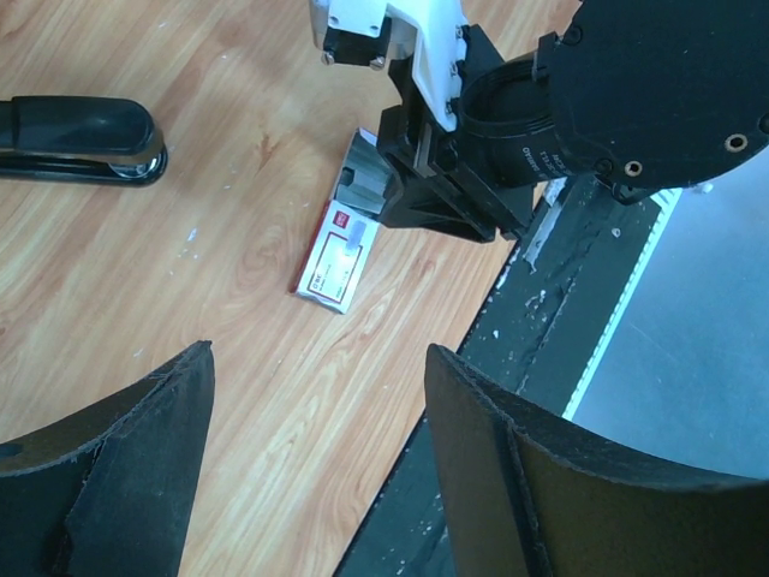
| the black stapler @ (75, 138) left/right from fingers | Left: 11.5 cm. |
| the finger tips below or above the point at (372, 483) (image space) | Above. |
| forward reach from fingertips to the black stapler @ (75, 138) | 12.8 cm. |
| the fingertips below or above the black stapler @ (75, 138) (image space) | Below. |
